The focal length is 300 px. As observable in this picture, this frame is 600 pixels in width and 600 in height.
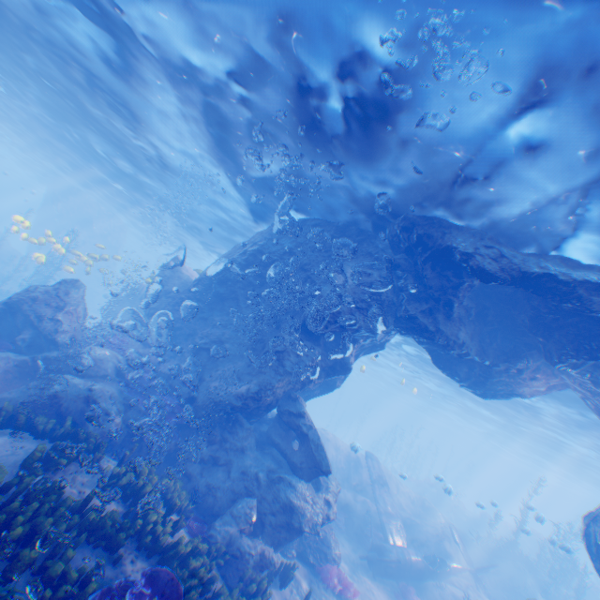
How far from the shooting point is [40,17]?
1075 cm

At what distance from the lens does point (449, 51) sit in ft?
18.0

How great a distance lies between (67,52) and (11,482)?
15.1 metres

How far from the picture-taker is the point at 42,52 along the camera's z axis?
1288 cm

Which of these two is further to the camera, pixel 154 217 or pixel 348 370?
pixel 154 217

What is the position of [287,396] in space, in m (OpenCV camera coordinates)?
(-0.54, 4.10, 12.80)

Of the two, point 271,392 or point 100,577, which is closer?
point 100,577

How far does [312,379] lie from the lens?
13141 millimetres

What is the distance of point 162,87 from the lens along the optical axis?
10789 mm

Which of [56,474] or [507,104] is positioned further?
[56,474]

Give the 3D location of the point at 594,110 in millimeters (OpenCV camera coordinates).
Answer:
(5098, -3283, 5188)

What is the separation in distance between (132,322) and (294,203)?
1072 centimetres

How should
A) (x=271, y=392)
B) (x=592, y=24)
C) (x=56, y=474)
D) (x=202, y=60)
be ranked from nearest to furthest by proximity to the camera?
(x=592, y=24), (x=56, y=474), (x=202, y=60), (x=271, y=392)

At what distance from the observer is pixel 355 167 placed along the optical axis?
941cm

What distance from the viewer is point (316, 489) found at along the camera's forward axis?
11.8 m

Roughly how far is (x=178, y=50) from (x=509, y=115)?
902 cm

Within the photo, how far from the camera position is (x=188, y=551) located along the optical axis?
23.9 ft

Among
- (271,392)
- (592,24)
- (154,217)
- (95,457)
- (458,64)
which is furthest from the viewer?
(154,217)

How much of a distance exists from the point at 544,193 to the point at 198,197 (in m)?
17.5

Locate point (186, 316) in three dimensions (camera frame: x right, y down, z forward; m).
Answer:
(-6.01, 0.87, 15.84)

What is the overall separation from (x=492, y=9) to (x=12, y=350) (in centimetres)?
1690

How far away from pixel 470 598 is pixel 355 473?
8.98m

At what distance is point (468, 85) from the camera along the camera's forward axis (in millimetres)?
5836
